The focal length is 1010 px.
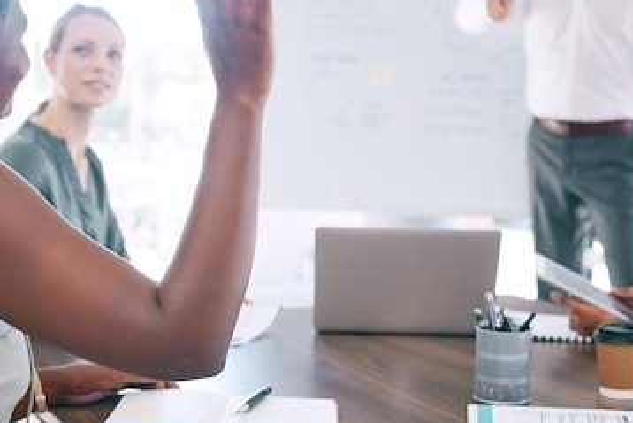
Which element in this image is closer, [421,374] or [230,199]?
[230,199]

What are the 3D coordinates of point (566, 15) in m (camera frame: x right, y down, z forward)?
(0.93, -0.73, 3.78)

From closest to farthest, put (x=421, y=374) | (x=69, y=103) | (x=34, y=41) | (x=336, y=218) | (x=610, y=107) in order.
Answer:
1. (x=421, y=374)
2. (x=69, y=103)
3. (x=610, y=107)
4. (x=34, y=41)
5. (x=336, y=218)

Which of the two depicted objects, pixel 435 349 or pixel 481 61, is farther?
pixel 481 61

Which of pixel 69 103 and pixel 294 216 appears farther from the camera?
pixel 294 216

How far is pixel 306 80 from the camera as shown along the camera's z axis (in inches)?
162

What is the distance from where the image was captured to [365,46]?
4055 mm

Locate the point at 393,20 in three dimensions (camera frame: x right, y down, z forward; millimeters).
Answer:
(307, -762, 4027)

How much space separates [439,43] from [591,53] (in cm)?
60

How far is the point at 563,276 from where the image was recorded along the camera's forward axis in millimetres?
1929

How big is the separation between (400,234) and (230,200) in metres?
1.09

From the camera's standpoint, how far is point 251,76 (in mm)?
987

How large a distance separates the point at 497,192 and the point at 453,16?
71 centimetres

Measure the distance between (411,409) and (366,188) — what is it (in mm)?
2625

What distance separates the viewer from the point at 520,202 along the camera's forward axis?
13.1 ft

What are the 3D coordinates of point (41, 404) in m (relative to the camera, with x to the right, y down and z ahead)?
(-0.39, 0.27, 1.44)

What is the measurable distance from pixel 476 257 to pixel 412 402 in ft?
1.78

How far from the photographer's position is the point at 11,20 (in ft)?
3.62

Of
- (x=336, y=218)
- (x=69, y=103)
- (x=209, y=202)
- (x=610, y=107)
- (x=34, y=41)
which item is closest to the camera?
(x=209, y=202)

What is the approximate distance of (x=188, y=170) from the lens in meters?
5.14

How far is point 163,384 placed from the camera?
61.3 inches

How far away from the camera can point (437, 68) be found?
3.99 meters

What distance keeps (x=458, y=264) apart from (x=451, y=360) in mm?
261
